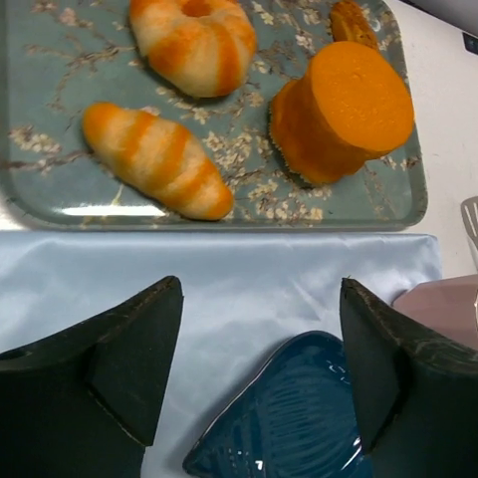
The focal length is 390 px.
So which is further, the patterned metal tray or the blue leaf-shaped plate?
The blue leaf-shaped plate
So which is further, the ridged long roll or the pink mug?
The pink mug
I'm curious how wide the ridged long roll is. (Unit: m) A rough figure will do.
0.06 meters
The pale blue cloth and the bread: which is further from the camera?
The pale blue cloth
